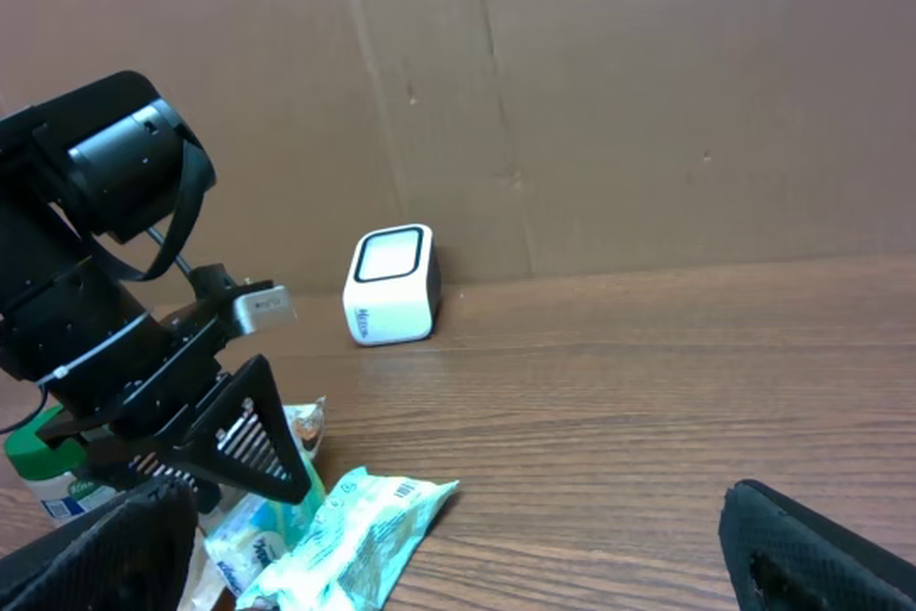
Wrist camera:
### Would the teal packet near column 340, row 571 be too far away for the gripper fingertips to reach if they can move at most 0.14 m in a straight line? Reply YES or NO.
YES

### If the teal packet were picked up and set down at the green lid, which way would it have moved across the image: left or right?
left

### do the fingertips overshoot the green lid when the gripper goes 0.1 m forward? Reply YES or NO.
NO

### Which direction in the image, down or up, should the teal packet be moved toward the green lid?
up

